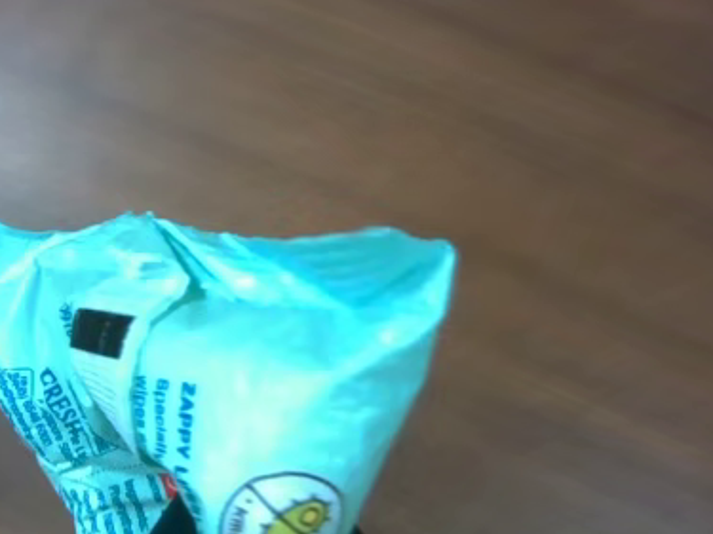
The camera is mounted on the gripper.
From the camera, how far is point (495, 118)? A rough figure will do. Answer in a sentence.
The range from the camera to point (495, 118) is 30 cm.
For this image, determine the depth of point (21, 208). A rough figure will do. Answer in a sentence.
The distance between the lens and point (21, 208) is 25 cm.
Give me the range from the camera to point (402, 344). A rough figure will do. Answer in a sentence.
From where the picture was taken, point (402, 344) is about 6 cm away.
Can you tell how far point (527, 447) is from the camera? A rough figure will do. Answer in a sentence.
The camera sees point (527, 447) at a depth of 27 cm.
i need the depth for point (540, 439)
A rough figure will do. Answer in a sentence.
From the viewpoint of this photo, point (540, 439) is 27 cm away.
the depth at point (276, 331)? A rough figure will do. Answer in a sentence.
Measured from the camera, point (276, 331) is 6 cm away.
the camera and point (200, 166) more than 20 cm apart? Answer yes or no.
yes
